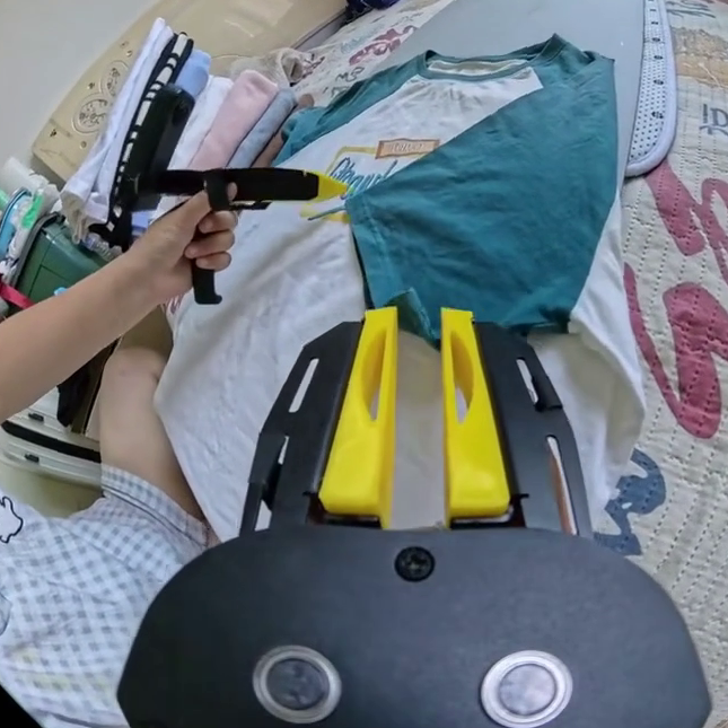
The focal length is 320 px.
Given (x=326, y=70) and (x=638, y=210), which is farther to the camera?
(x=326, y=70)

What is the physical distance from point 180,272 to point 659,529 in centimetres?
38.7

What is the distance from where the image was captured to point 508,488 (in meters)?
0.062

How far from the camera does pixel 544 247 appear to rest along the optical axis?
0.170 meters

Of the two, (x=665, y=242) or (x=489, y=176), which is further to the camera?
(x=489, y=176)

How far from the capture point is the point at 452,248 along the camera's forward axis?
204 mm

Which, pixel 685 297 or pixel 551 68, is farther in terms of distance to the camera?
pixel 551 68

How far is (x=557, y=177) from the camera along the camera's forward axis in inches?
6.74

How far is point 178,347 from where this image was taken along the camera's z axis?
0.469 m

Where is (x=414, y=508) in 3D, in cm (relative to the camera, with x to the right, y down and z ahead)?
(2.9, 9.0, 18.8)

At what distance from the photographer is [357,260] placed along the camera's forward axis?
27.3 centimetres

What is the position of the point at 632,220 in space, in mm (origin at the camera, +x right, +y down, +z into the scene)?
(188, -97, 157)

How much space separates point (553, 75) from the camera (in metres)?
0.200

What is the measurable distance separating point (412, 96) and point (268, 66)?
796mm

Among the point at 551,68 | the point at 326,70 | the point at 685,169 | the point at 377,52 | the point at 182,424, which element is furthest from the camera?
the point at 326,70

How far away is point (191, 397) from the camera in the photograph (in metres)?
0.392

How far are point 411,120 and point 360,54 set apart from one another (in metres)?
0.550

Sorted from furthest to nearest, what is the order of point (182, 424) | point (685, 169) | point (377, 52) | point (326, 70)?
point (326, 70) → point (377, 52) → point (182, 424) → point (685, 169)

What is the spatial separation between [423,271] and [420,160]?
4.84 inches

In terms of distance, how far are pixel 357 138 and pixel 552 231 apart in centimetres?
32.1

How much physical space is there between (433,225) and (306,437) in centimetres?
19.4

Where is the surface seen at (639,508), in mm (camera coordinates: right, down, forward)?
(150, 90, 129)

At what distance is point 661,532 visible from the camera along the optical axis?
116 mm
